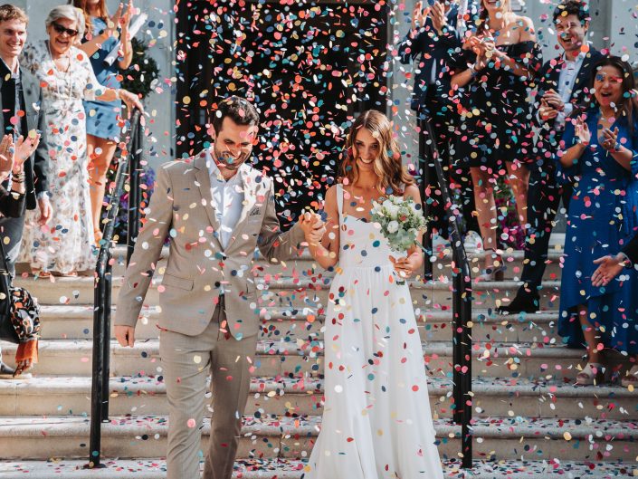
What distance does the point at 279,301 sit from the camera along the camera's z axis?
630cm

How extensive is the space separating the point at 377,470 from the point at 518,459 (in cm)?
112

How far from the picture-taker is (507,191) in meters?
8.09

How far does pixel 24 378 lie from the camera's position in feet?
18.1

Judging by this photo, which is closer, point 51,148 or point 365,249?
point 365,249

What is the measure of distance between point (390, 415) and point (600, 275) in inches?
57.3

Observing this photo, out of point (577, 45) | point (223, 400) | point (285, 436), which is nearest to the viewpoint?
point (223, 400)

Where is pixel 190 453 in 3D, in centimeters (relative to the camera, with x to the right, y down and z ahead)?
(-58, 96, 404)

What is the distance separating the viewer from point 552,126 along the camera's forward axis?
6.29 m

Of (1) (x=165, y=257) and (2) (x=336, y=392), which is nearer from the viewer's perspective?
(2) (x=336, y=392)

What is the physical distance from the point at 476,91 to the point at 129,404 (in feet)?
10.7

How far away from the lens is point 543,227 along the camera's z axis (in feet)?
20.0

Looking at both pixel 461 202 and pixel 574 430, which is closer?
pixel 574 430

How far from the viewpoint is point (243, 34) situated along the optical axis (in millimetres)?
6574

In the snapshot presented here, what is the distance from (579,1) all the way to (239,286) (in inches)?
132

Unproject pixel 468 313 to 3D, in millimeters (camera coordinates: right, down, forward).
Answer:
(849, 422, 5090)

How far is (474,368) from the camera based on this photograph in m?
5.79

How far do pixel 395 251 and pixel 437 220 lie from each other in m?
2.25

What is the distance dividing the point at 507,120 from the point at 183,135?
11.9 ft

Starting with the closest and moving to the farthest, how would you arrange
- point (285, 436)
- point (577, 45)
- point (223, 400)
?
point (223, 400)
point (285, 436)
point (577, 45)

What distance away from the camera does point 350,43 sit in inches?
354

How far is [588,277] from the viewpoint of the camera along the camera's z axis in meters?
5.67

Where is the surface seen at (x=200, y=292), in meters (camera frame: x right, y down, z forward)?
(-0.55, 0.24, 4.18)
